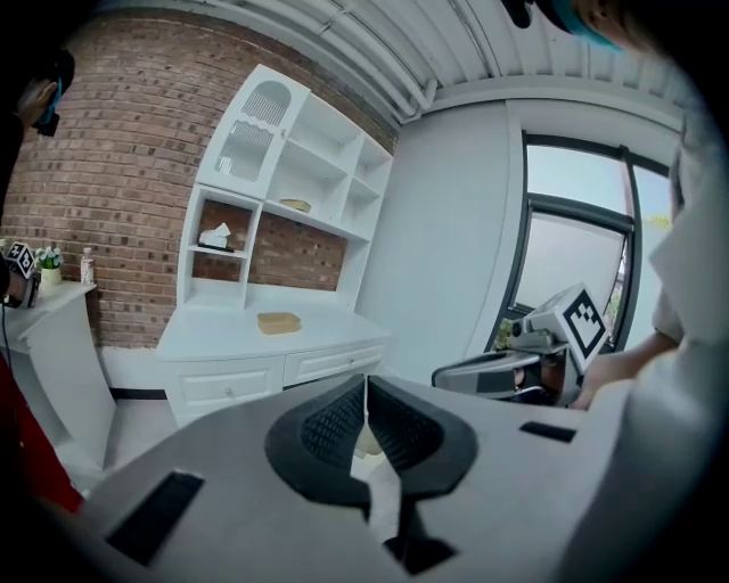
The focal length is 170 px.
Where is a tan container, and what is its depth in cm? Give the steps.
Location: (279, 325)
Edges: (257, 323), (300, 323)
Apparent size = 300 - 257 = 43 px
True size ~ 16.5 cm
Distance = focal length * true size / apparent size = 170 * 16.5 / 43 = 65.2 cm
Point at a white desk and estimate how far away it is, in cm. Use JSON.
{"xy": [218, 338], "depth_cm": 45.1}
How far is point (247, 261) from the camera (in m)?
0.675
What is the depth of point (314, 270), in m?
1.280
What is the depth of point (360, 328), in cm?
93.7
